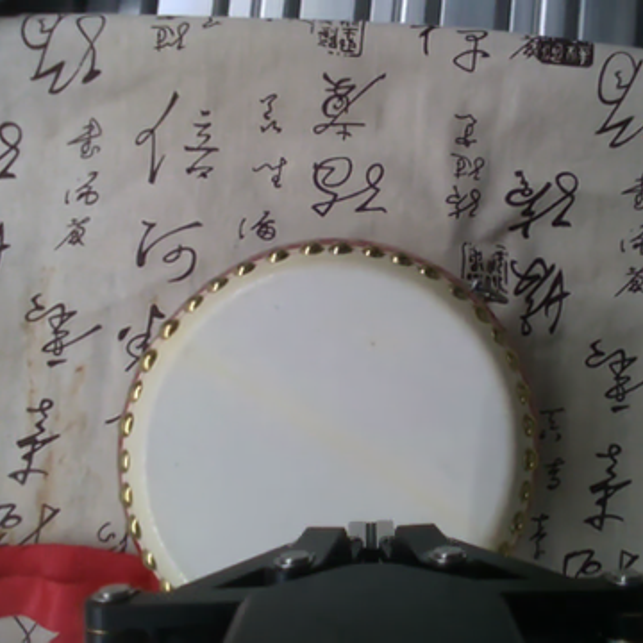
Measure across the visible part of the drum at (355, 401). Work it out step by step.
Real size ≈ 15.5 cm
Edges: (120, 426), (525, 384)
Size in the image = √((525 - 120)² + (426 - 384)²) = 407 px
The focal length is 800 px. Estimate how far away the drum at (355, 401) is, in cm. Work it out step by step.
Depth = focal length × real size / size in the image = 800 × 15.5 / 407 = 30.5 cm
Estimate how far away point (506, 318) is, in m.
0.417
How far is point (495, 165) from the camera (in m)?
0.422
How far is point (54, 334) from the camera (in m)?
0.414
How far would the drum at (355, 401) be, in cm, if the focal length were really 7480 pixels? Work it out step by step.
Depth = focal length × real size / size in the image = 7480 × 15.5 / 407 = 284.9 cm
